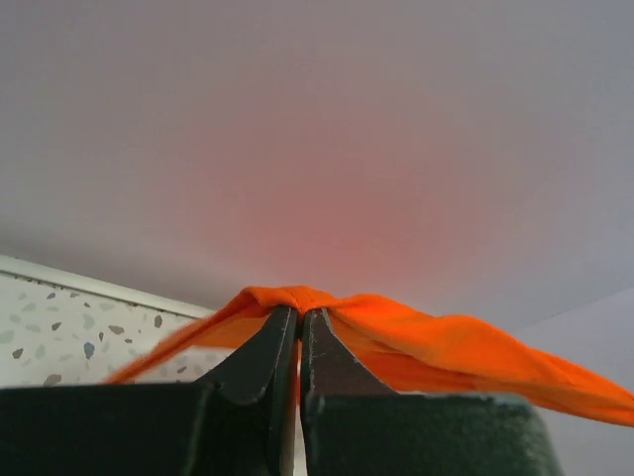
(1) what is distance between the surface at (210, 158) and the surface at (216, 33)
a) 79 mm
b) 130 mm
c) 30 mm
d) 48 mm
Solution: b)
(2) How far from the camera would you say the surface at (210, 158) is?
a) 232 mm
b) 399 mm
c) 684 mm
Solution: b)
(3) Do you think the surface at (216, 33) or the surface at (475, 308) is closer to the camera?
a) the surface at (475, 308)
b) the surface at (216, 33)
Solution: b)
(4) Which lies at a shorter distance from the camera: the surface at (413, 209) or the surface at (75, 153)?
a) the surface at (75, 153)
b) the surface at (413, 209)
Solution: a)
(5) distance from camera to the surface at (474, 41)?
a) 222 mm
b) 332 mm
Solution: b)
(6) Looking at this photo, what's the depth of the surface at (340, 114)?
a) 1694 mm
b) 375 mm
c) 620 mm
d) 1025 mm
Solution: b)
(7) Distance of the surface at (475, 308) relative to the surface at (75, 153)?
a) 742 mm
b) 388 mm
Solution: a)
